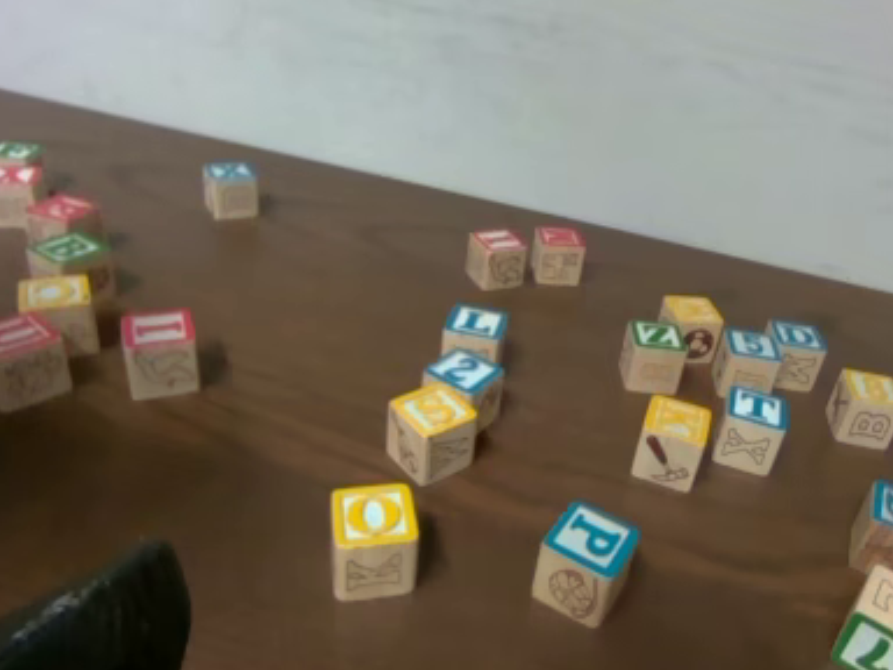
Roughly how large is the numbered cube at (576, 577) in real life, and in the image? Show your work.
Actual size ≈ 4.1 cm
Opposite edges: (561, 612), (606, 514)
Size in pixels = √((606 − 561)² + (612 − 514)²) = 108 px
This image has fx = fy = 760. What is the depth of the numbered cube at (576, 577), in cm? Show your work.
Depth = focal length × actual size / size in pixels = 760 × 4.1 / 108 = 28.9 cm
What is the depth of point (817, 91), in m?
0.544
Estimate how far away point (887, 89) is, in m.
0.534
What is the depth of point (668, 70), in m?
0.558
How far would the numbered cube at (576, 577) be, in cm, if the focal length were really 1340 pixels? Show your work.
Depth = focal length × actual size / size in pixels = 1340 × 4.1 / 108 = 50.9 cm
